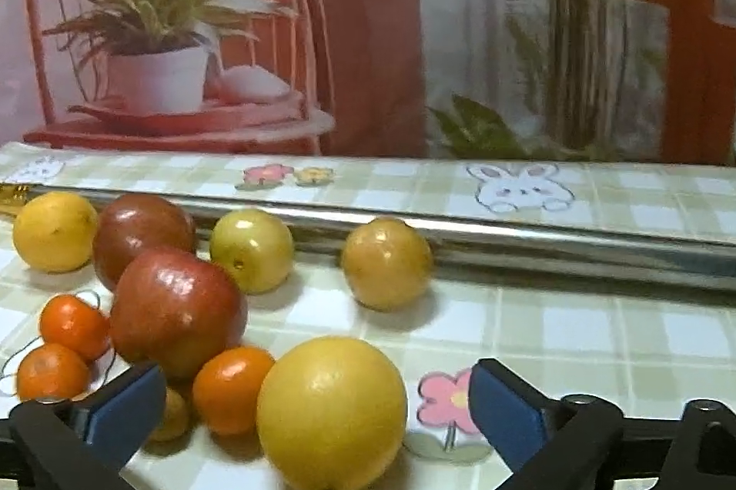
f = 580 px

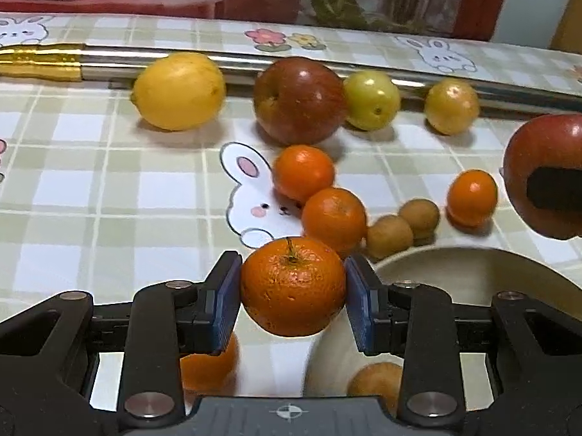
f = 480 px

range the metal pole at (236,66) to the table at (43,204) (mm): 185
